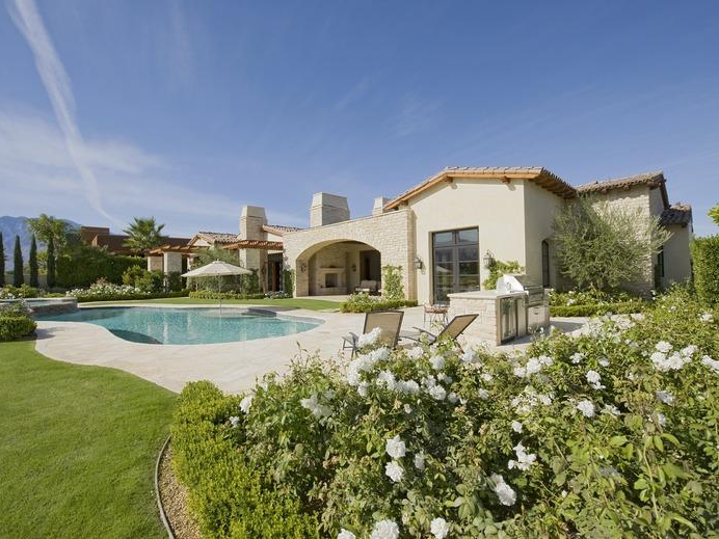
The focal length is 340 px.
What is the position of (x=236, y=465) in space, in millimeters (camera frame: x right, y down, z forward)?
(-934, 1485, 2557)

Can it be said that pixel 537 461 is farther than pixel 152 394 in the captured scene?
No

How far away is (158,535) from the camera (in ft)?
7.96

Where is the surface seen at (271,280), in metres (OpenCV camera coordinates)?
(-6.83, 0.88, 26.23)

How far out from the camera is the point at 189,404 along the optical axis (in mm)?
3759

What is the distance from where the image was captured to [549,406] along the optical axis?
2.28 m

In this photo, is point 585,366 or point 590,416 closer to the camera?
point 590,416

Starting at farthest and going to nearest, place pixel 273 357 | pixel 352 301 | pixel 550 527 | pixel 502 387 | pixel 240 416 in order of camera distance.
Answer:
1. pixel 352 301
2. pixel 273 357
3. pixel 240 416
4. pixel 502 387
5. pixel 550 527

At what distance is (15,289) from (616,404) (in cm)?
3336

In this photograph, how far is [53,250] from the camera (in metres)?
29.5

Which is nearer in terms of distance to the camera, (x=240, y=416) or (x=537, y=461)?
(x=537, y=461)

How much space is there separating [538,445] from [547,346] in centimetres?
115

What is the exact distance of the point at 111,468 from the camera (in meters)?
3.14

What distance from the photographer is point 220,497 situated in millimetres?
2240

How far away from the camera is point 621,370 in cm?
291

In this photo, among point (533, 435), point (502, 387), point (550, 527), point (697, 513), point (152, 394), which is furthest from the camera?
point (152, 394)

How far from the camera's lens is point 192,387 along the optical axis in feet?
14.2

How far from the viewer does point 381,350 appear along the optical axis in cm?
256

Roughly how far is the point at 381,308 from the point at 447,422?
1165 centimetres

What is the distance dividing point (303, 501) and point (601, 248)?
14.5 metres

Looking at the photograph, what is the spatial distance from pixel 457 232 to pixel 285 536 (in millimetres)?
14602

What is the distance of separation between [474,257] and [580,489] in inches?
540

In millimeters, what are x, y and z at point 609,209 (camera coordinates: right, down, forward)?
(10081, -2436, 13948)
